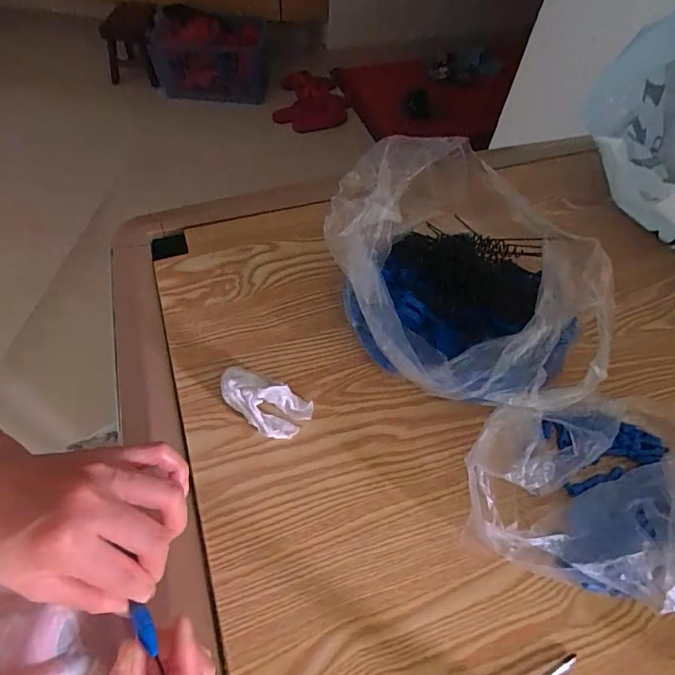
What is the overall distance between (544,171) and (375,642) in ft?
2.165

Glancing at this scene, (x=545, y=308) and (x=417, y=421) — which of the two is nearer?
(x=545, y=308)

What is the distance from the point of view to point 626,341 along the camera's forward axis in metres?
0.522

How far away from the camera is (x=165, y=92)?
2.078 meters

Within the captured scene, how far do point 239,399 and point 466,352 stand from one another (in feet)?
0.715

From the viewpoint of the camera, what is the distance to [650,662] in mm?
355

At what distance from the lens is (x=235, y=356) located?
479 millimetres

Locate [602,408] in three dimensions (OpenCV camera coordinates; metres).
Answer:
(0.243, 0.065, 0.420)

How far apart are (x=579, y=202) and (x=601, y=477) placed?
1.345ft

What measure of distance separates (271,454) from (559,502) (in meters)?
0.263

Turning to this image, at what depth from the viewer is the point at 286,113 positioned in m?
2.312

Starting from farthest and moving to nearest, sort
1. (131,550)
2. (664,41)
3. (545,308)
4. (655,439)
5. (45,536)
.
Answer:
(664,41) → (655,439) → (545,308) → (131,550) → (45,536)

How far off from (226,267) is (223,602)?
13.67 inches

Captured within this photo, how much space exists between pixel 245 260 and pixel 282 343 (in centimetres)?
13.0

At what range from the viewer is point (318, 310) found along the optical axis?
52.1 centimetres

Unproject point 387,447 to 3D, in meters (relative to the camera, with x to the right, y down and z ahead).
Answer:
(0.048, 0.105, 0.436)

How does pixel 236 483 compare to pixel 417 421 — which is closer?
pixel 236 483

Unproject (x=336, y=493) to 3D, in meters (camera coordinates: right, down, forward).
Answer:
(-0.001, 0.139, 0.409)

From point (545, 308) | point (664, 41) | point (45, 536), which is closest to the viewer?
point (45, 536)

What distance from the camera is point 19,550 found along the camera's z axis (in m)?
0.220

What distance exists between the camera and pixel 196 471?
1.359 ft

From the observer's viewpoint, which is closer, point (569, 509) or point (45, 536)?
point (45, 536)

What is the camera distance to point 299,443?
1.421 feet
